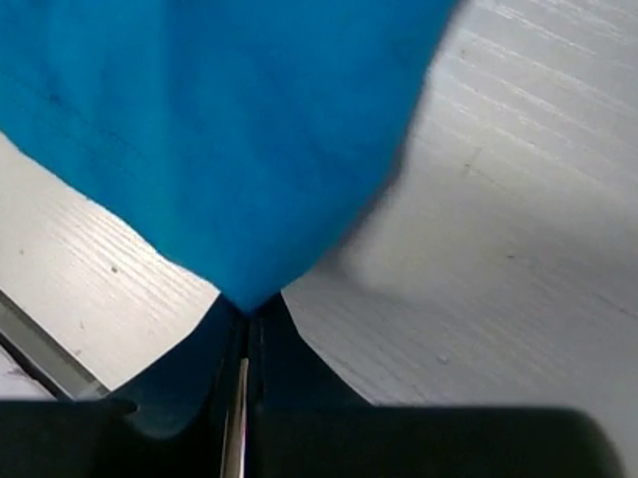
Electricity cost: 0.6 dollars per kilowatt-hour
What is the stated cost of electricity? 0.6 dollars per kilowatt-hour
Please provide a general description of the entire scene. A dark gripper at the bottom of the view is pinching a piece of blue fabric. The fabric extends towards the upper left above a pale, whitish surface. A straight edge of the surface is visible at the lower left.
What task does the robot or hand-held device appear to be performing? Gripping and handling a cloth
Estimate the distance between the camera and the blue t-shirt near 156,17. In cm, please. approx. 13.1 centimetres
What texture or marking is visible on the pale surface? Fine, wood-grain-like lines
